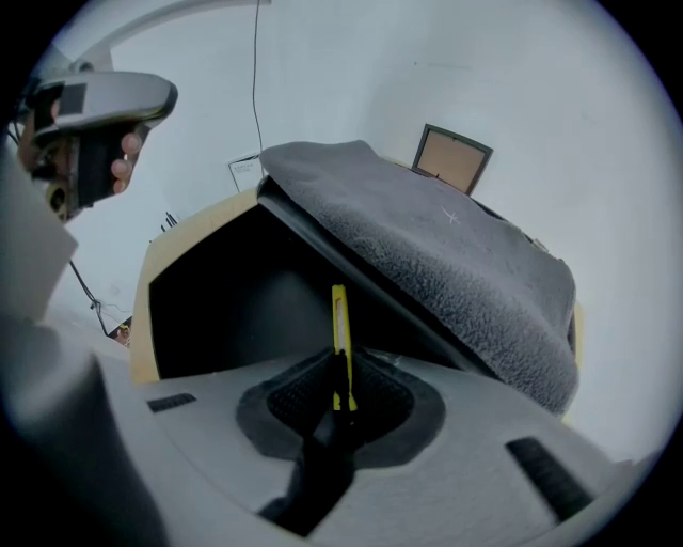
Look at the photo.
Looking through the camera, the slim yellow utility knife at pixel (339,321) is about 11cm away.
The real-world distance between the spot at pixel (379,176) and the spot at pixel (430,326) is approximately 11cm.
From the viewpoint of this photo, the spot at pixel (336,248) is 9cm away.
